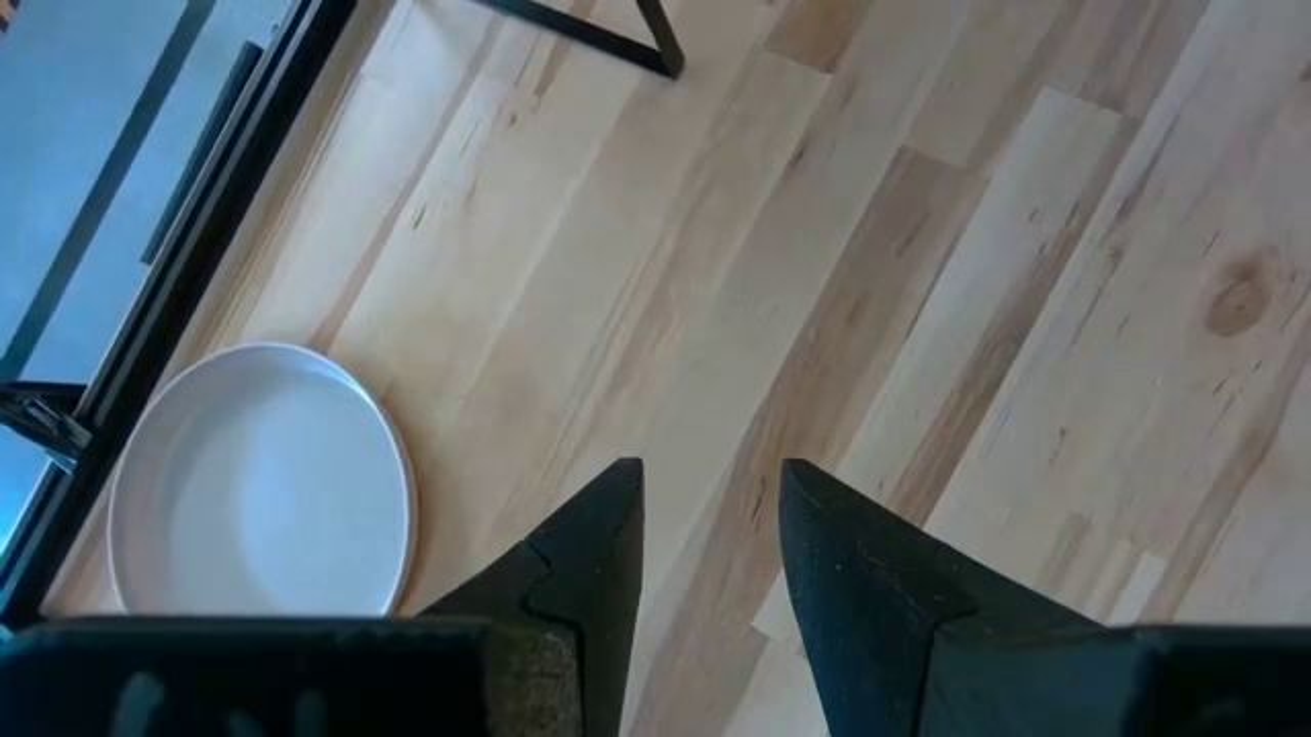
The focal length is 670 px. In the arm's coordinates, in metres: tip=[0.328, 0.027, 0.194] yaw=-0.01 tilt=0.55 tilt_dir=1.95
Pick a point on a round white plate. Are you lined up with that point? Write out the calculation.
Round white plate: at (261, 502)
Spot straight below the gripper: (784, 484)
Error right in the image ≈ -0.284 m
Error up in the image ≈ -0.011 m
Image right, in the arm's axes = (cos(yaw), sin(yaw)) = (cos(-0.01), sin(-0.01)) = (1.000, -0.010)
Image up, in the arm's axes = (-sin(yaw), cos(yaw)) = (0.010, 1.000)
Move = error right × image right + error up × image up = -0.284 × (1.000, -0.010) + (-0.011) × (0.010, 1.000) = (-0.284, -0.008) m
Goal = tip + move = (0.328, 0.027) + (-0.284, -0.008) = (0.044, 0.019) m
Distance to move = √((-0.284)² + (-0.008)²) = 0.284 m
Lined up (within 0.02 m)? 0.284 ≥ 0.02, so no
